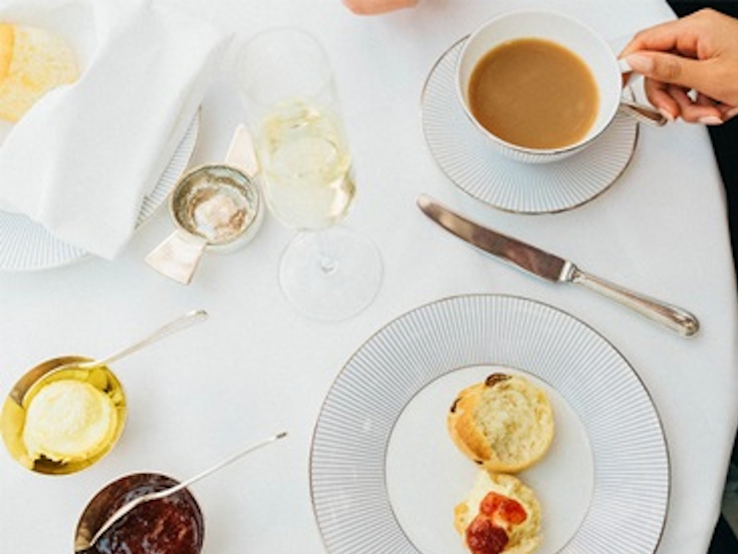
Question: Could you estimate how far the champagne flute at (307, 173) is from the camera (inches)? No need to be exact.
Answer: 35 inches

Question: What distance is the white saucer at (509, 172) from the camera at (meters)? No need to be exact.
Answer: 0.96 meters

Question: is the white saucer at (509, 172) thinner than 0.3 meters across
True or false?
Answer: True

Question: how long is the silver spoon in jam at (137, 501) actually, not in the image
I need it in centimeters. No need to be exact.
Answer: 15 centimeters

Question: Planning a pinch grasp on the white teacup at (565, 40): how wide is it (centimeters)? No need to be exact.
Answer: 10 centimeters

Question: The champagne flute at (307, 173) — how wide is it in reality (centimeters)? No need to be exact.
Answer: 6 centimeters

